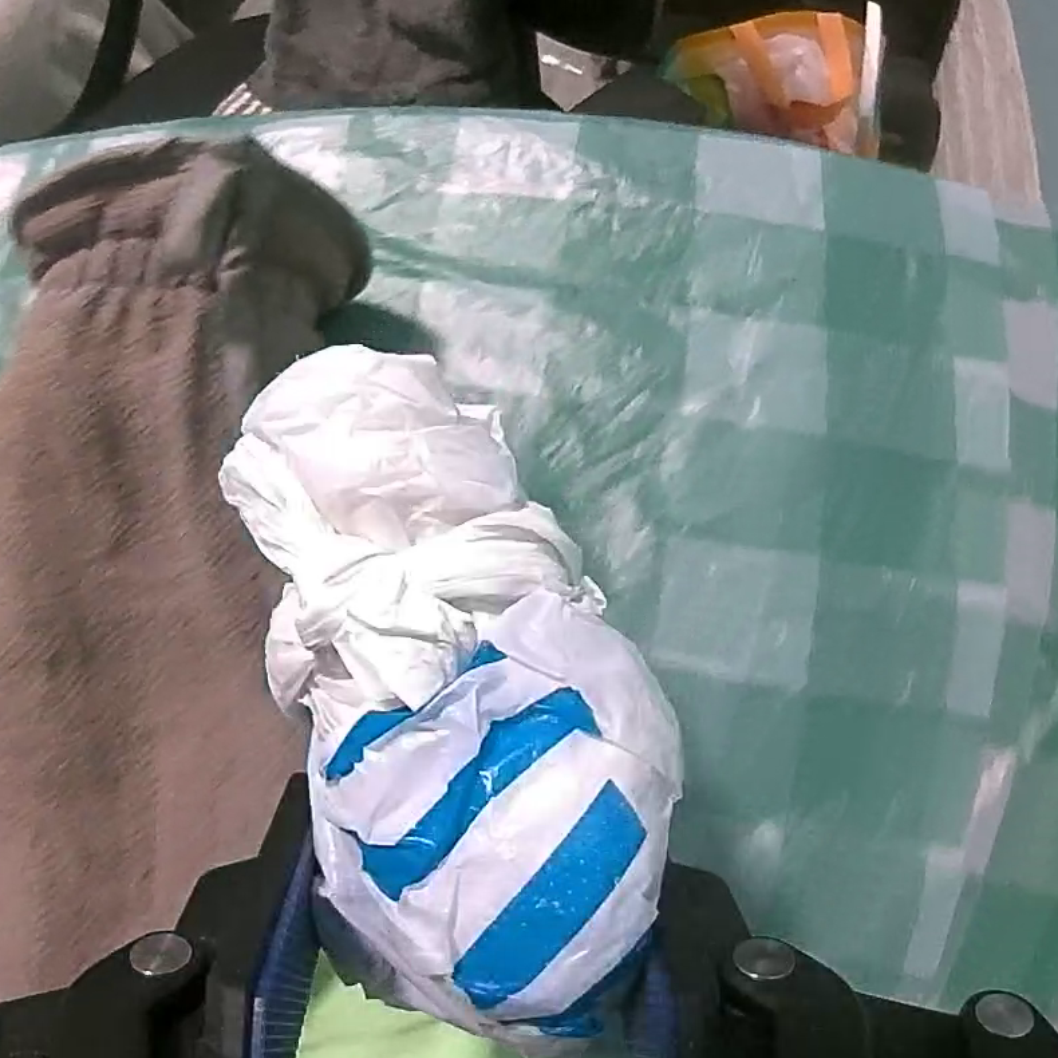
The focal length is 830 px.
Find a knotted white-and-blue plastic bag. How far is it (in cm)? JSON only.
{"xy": [493, 742], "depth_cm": 8.6}
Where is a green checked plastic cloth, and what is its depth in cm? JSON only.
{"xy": [954, 512], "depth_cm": 16.7}
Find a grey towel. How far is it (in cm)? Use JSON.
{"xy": [113, 747], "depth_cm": 15.4}
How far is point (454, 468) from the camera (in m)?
0.099
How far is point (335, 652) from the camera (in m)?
0.097
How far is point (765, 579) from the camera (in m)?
0.174
